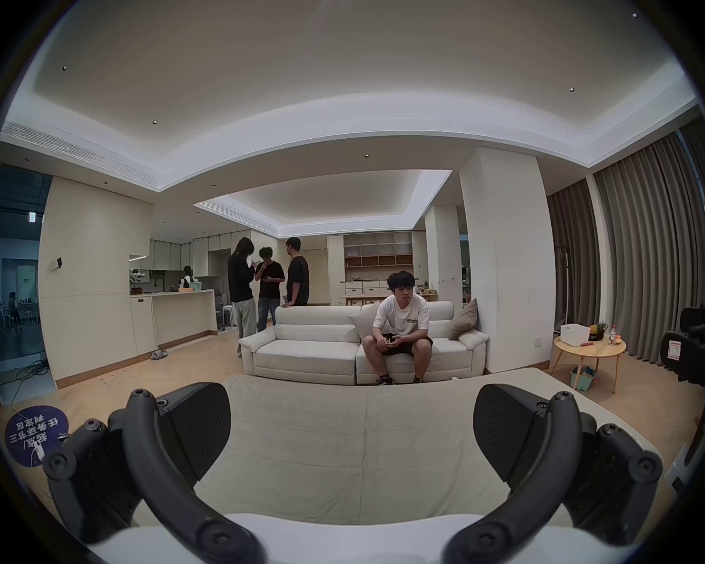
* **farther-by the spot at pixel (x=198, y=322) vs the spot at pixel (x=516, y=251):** 2.01 m
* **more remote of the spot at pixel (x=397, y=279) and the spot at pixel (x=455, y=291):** The spot at pixel (x=455, y=291)
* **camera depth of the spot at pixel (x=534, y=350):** 1.68 m
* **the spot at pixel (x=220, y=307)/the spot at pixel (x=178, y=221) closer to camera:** The spot at pixel (x=178, y=221)
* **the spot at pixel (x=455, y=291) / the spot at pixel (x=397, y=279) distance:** 2.46 m
